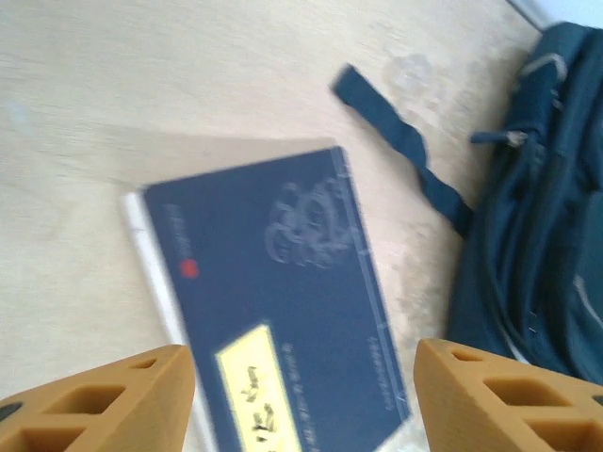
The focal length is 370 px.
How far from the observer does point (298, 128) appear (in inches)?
8.56

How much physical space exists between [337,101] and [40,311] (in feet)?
0.63

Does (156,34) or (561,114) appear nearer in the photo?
(156,34)

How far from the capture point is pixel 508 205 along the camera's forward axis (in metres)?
0.28

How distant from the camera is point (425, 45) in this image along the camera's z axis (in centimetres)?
28.5

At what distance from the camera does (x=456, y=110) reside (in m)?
0.30

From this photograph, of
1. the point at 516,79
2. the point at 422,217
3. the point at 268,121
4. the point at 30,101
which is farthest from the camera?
the point at 516,79

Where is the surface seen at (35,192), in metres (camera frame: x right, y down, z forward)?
(-0.107, -0.013, 0.148)

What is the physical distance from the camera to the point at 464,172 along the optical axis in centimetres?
30.2

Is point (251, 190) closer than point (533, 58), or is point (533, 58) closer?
point (251, 190)

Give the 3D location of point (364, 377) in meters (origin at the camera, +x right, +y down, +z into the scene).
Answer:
(0.040, 0.093, 0.221)

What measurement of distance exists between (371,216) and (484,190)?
10.6cm

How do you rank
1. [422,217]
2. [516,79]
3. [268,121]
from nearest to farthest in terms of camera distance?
[268,121] → [422,217] → [516,79]

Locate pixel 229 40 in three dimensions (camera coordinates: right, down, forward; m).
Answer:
(-0.037, -0.099, 0.197)

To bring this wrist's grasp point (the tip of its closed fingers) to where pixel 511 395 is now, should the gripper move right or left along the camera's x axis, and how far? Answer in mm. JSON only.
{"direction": "right", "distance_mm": 41}

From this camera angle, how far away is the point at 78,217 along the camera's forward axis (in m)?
0.16

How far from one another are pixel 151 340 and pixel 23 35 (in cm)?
14.0

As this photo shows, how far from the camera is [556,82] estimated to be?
0.31 meters

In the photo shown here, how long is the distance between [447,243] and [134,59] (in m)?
0.24

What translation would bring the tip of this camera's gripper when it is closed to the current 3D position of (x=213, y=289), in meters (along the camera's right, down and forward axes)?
(-0.038, -0.005, 0.069)

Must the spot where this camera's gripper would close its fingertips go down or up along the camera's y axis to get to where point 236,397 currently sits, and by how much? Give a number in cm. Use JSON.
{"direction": "down", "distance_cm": 4.5}

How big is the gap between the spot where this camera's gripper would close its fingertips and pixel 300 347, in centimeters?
10.5

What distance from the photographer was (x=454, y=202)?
0.28m

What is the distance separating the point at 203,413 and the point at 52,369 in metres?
0.06

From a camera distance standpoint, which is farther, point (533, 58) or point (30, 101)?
point (533, 58)

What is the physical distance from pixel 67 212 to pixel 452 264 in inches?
10.22

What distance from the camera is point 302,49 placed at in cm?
22.2
